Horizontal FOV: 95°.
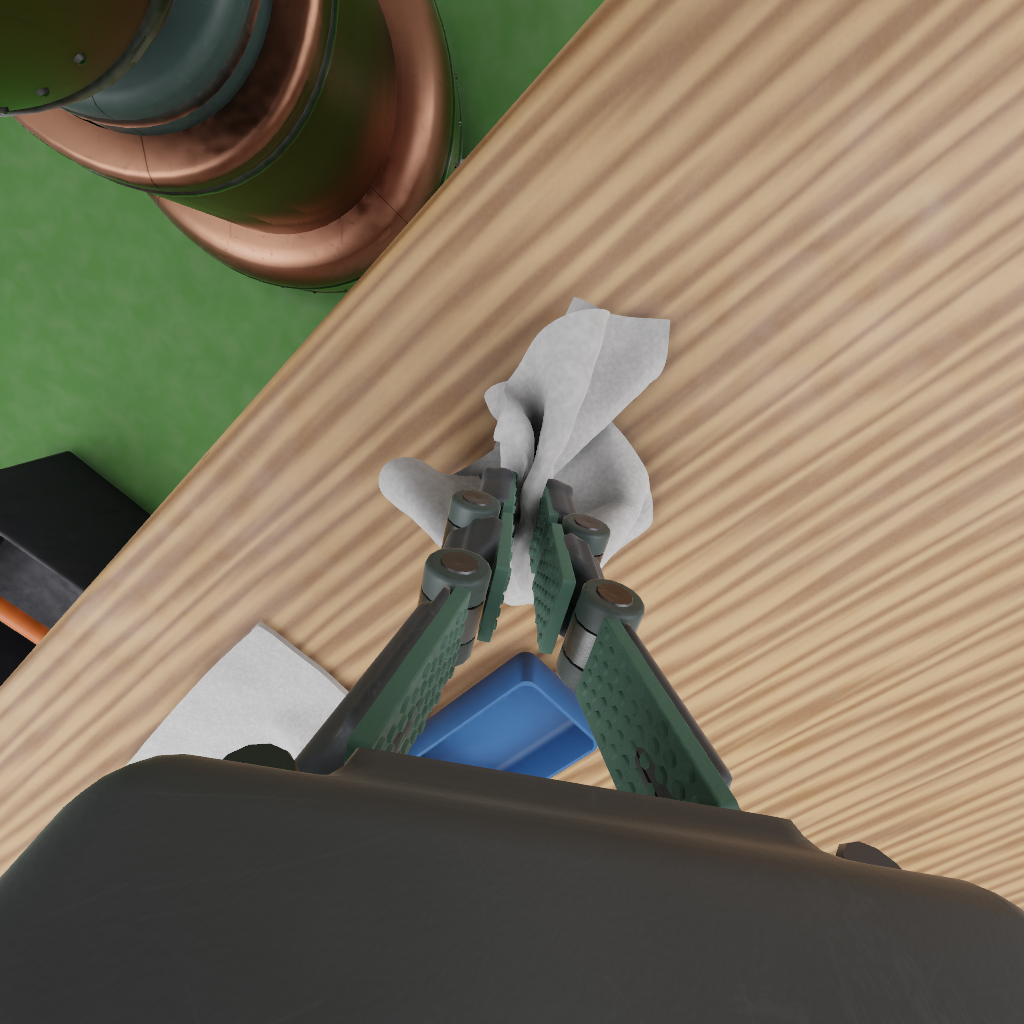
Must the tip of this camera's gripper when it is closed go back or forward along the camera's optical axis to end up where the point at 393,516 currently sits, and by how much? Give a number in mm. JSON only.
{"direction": "forward", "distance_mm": 132}

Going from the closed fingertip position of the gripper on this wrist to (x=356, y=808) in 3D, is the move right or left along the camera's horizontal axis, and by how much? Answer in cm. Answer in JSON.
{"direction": "left", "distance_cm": 1.7}

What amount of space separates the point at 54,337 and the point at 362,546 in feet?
3.729

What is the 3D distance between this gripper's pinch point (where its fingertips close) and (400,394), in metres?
0.144

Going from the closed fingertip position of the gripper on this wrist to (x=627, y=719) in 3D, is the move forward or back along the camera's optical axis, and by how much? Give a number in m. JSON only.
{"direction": "back", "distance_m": 0.078}

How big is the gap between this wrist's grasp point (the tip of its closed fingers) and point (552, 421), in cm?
3.8

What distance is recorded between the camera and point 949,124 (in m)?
0.224

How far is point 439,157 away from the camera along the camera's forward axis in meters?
0.704

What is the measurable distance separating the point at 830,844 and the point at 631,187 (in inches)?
21.12

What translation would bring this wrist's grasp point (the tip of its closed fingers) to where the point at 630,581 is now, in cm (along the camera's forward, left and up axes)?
(14.8, -7.7, -4.3)

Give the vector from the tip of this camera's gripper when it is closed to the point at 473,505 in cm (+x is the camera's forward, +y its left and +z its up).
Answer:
(-2.8, 1.6, 0.6)

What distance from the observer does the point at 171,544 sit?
1.024 feet

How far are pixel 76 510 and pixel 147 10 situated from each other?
102.3 centimetres

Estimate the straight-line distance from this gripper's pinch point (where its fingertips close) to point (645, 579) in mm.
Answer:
175

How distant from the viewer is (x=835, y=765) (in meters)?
0.378

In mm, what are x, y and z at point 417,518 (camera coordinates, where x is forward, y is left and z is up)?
(211, 43, -3)

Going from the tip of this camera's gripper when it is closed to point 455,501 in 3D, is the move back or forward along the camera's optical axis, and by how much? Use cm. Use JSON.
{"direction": "back", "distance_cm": 2.7}

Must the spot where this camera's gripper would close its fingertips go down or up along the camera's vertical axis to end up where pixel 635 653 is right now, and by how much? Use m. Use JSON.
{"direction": "down", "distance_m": 0.025}

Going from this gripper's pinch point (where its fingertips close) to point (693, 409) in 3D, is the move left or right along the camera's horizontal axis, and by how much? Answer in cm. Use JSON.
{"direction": "right", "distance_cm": 10.3}

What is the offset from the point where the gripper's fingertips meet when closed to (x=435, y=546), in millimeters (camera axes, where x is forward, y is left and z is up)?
(140, 54, -19)
